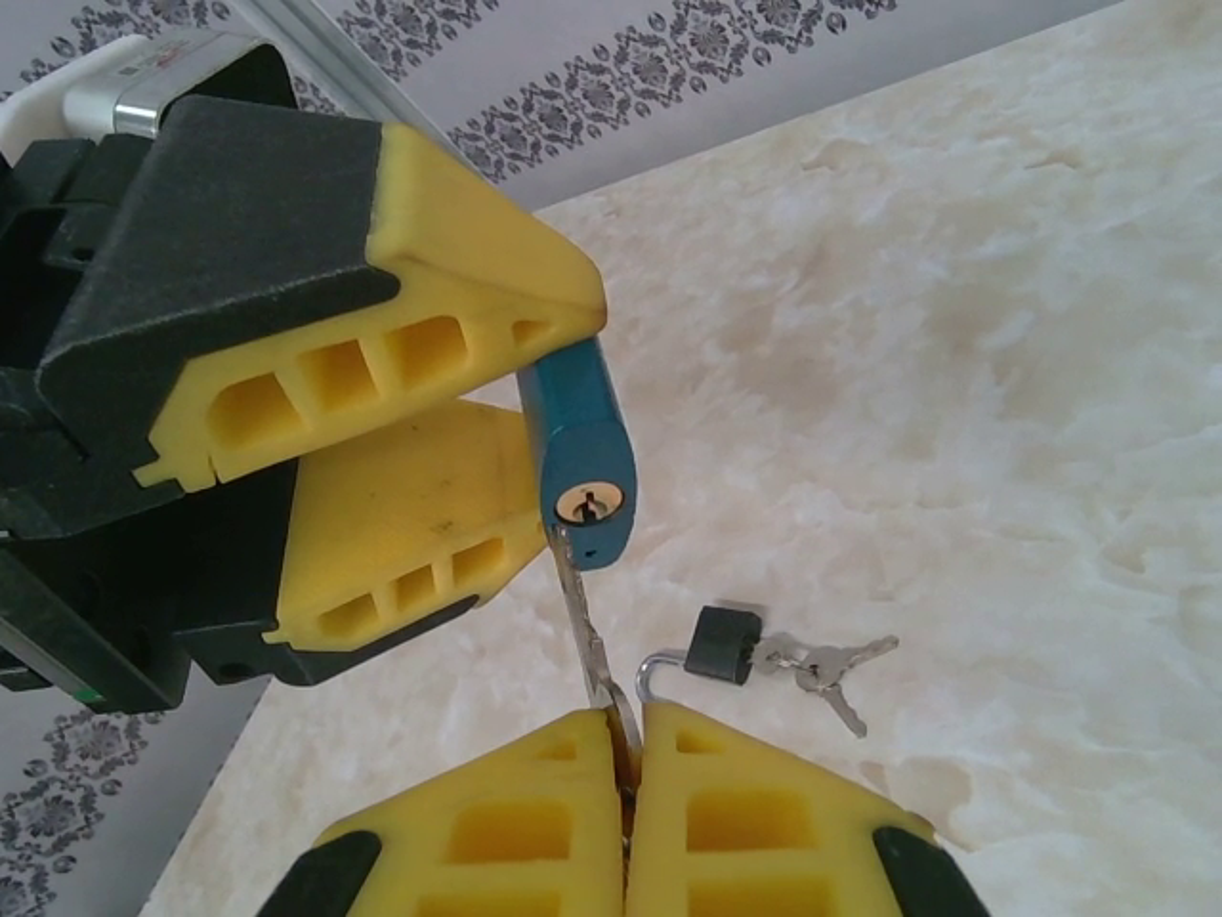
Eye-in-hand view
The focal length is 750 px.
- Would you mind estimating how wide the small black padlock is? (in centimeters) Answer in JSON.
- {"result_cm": 2.8}
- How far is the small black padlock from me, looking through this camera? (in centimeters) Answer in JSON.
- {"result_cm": 33.1}
